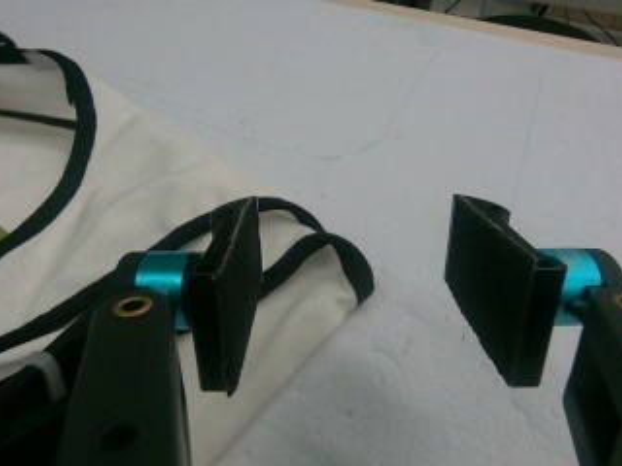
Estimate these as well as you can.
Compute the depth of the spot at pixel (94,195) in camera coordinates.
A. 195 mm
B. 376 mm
A.
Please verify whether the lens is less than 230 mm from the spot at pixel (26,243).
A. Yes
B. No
A.
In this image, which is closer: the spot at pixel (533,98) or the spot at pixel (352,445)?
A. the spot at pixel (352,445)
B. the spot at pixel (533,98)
A.
